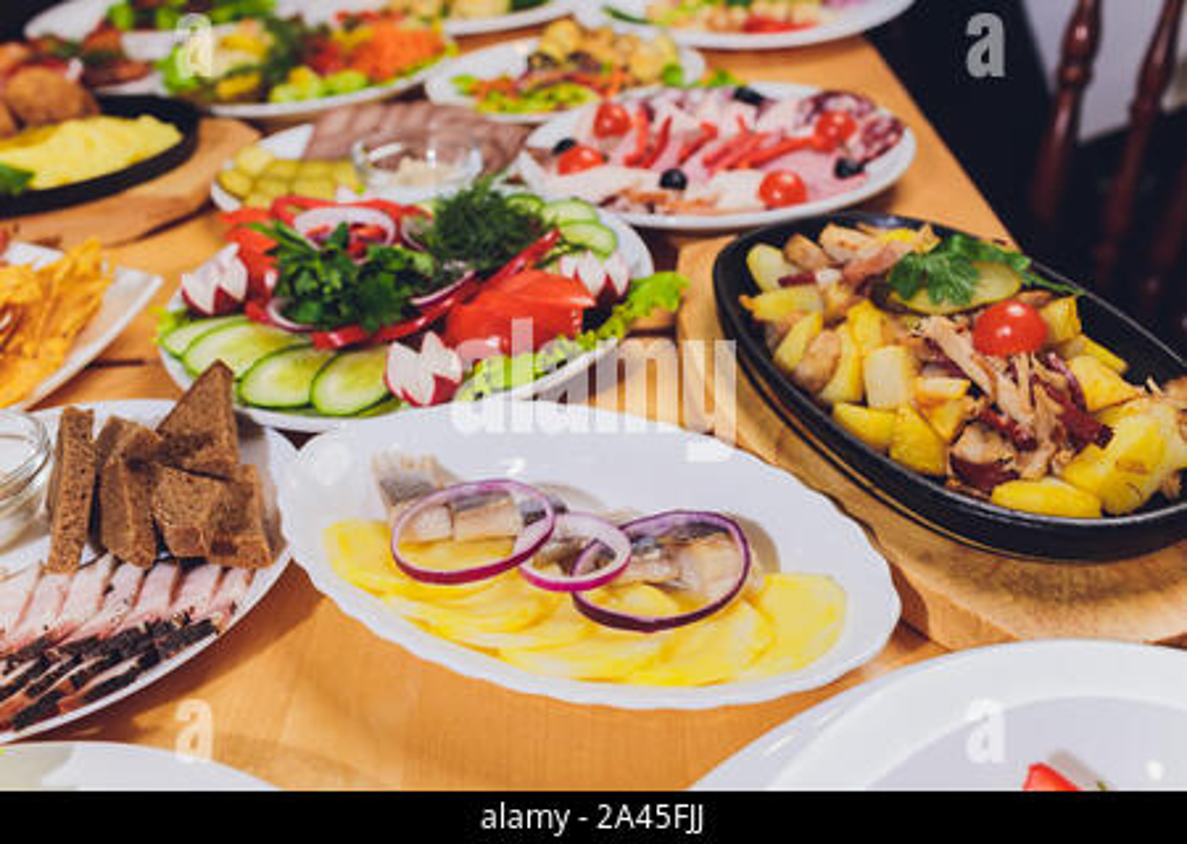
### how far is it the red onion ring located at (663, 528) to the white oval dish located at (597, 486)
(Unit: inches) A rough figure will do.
roughly 2in

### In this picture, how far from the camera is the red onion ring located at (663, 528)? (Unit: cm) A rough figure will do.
roughly 54cm

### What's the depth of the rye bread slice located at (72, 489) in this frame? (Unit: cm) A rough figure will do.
roughly 57cm

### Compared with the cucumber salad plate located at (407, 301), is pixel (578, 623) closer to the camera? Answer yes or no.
yes

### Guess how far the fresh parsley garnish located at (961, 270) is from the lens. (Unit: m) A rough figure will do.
roughly 0.63m

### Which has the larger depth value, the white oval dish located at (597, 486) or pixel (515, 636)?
the white oval dish located at (597, 486)

